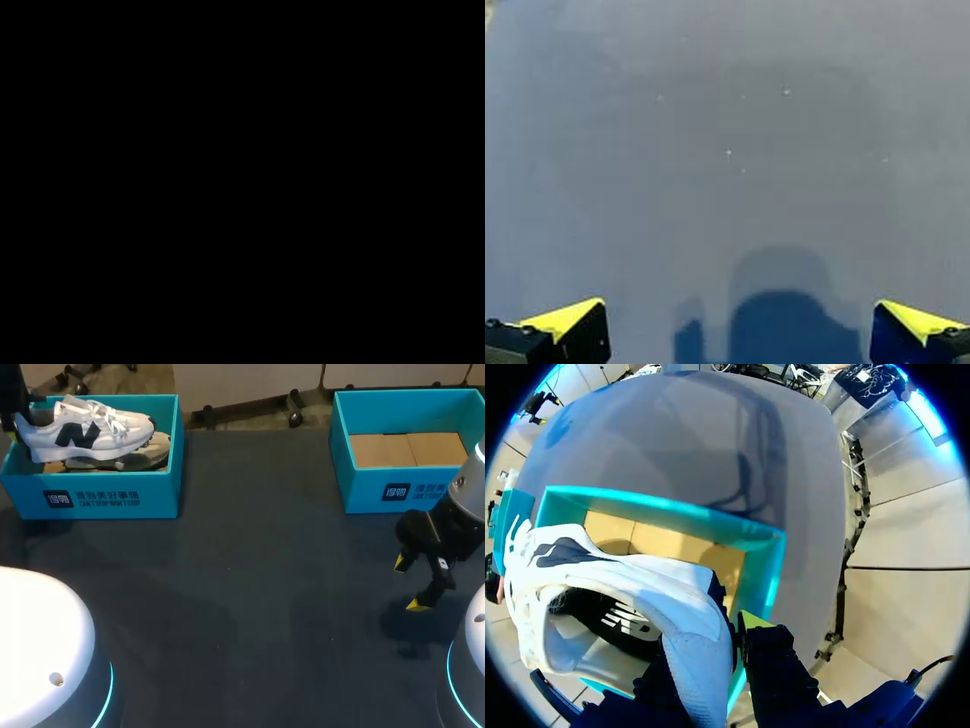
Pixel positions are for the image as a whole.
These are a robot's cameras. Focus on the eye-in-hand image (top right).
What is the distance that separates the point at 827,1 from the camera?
0.30 meters

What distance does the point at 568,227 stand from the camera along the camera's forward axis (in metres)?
0.28

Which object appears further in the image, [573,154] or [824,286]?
[573,154]

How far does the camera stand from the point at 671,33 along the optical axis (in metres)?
0.31

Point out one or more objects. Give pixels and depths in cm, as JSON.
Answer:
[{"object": "table", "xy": [770, 4], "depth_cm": 30.7}]

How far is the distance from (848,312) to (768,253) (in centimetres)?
6.9

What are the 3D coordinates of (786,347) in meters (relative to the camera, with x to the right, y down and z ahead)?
(0.039, 0.113, 0.233)

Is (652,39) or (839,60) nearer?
(839,60)

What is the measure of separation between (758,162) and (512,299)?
239mm

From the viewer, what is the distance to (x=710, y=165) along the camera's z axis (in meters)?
0.27

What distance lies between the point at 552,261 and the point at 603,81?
161 mm

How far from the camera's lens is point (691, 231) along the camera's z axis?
0.26 metres

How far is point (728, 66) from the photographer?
0.968 ft

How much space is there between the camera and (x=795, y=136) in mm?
271

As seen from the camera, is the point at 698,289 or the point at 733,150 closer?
the point at 698,289

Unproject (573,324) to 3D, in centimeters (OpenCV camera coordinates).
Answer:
(-4.1, 3.8, 8.8)

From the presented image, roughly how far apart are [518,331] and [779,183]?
0.21 metres

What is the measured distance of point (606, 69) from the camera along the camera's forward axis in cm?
31.3
